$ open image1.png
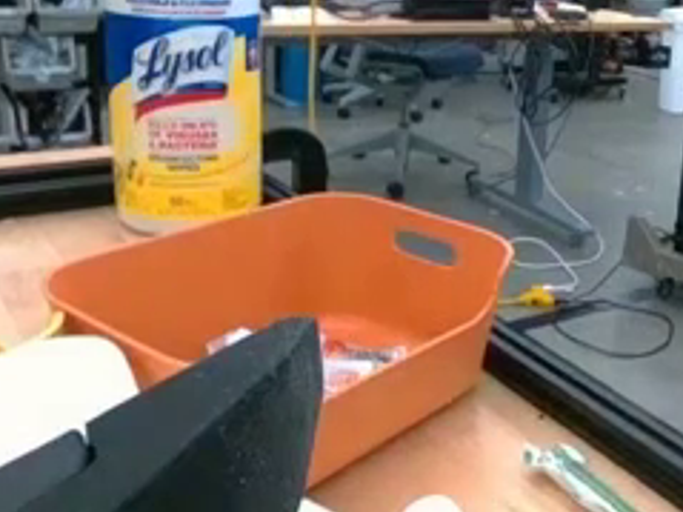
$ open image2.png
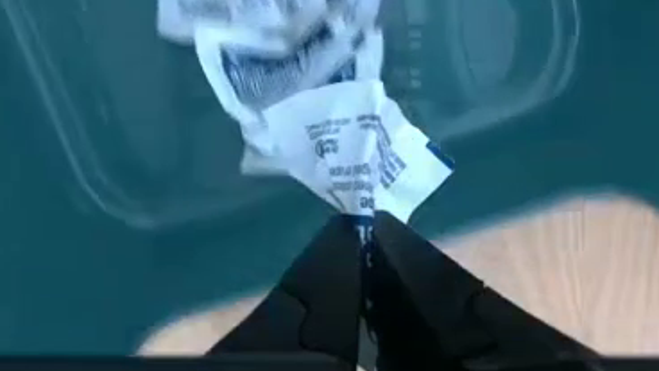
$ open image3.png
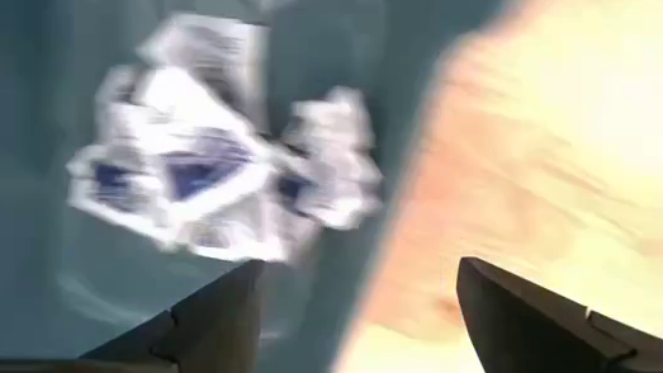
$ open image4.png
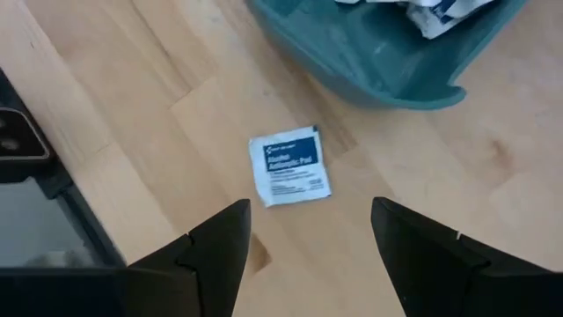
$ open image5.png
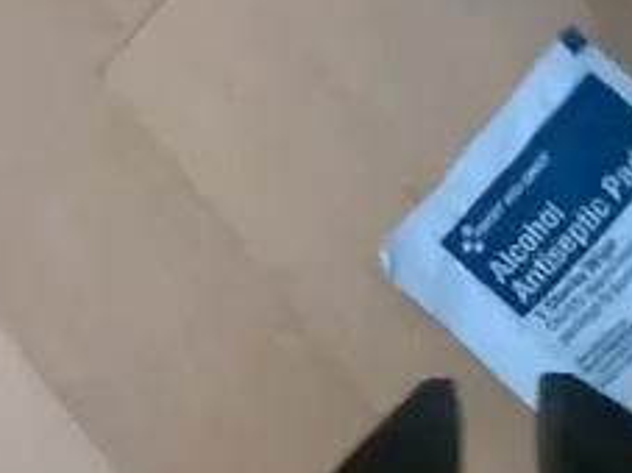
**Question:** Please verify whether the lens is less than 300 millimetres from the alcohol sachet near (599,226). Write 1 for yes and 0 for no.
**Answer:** 1

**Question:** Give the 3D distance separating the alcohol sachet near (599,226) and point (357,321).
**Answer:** 41 millimetres

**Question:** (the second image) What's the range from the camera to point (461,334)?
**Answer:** 64 millimetres

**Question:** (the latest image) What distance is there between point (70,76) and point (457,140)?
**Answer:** 69 millimetres

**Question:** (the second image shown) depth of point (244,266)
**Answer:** 176 millimetres

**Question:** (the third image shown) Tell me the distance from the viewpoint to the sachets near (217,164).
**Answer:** 154 millimetres

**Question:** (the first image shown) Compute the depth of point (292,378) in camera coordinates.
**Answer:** 99 millimetres

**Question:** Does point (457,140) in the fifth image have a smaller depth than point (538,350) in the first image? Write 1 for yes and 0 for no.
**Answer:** 1

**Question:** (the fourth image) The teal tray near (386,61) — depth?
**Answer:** 186 millimetres

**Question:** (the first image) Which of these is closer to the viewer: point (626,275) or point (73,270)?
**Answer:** point (73,270)

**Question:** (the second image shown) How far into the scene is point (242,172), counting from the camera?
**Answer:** 196 millimetres

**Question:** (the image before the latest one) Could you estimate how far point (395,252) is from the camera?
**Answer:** 87 millimetres

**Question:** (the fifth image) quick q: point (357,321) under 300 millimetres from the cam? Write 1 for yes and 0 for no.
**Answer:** 1

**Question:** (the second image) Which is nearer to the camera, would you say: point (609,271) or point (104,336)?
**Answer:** point (104,336)

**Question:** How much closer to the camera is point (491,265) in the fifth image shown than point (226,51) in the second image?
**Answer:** 34 millimetres

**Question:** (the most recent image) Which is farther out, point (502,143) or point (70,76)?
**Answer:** point (70,76)

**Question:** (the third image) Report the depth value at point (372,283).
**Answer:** 197 millimetres

